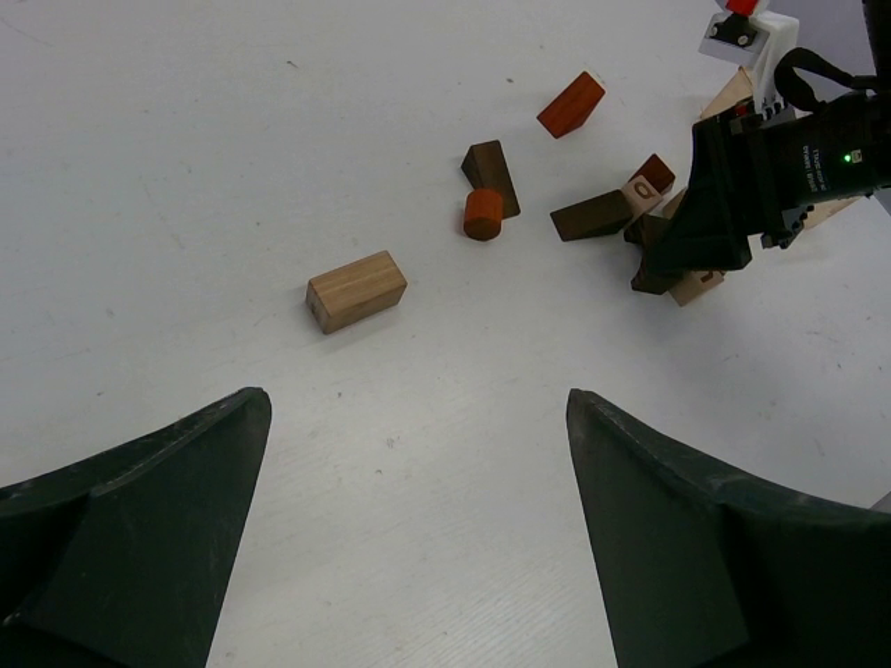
1. Could you tell me how far to the left or right the dark brown block at (490, 178) is from the fingers?
A: 4.9cm to the right
B: 4.9cm to the left
A
2. How far across, left or right, is the reddish cylinder at (483, 215) from the jaws?
A: 4.0cm to the right
B: 4.0cm to the left
A
3. What's the depth of the tan block at (355, 290) in this frame?
A: 35.5cm
B: 62.6cm
A
4. Please report the distance between the fingertips and the red wedge at (570, 106).
A: 69.0cm
B: 44.5cm
B
5. Let me know the depth of the reddish cylinder at (483, 215).
A: 78.1cm
B: 41.4cm
C: 21.9cm
D: 147.5cm
B
